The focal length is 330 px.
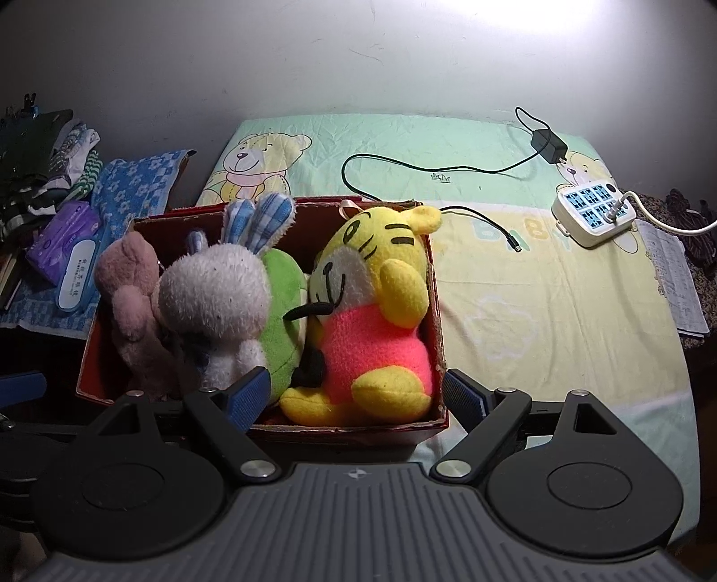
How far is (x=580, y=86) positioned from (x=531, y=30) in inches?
6.59

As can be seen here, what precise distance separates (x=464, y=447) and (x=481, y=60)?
0.653 metres

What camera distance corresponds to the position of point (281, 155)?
52.9 centimetres

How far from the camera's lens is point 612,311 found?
365mm

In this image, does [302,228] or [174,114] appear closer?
[302,228]

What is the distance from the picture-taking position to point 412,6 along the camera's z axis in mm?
405

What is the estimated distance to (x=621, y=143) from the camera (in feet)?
1.846

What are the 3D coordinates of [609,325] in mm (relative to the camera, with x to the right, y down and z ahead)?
(338, 48, 355)

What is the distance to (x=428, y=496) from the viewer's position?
0.160ft

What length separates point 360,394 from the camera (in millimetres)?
185

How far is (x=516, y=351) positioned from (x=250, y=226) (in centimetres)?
30.4

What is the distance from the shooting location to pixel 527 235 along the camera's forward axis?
43.3 centimetres

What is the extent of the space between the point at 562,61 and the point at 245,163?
63.6 cm

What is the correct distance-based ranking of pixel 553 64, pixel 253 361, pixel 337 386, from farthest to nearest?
pixel 553 64 > pixel 337 386 > pixel 253 361

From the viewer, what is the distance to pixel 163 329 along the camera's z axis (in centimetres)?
23.2

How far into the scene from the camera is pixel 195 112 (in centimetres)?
58.4

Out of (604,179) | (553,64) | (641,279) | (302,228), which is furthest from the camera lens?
(604,179)

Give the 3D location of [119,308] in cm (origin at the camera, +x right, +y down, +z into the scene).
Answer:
(-17.9, 1.4, 20.2)

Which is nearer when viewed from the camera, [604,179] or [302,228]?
[302,228]

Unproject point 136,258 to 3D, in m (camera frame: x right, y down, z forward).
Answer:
(-0.178, -0.025, 0.225)

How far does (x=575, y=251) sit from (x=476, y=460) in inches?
18.70

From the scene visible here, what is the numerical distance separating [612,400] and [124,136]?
106.9 cm

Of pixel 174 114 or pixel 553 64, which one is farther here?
pixel 174 114
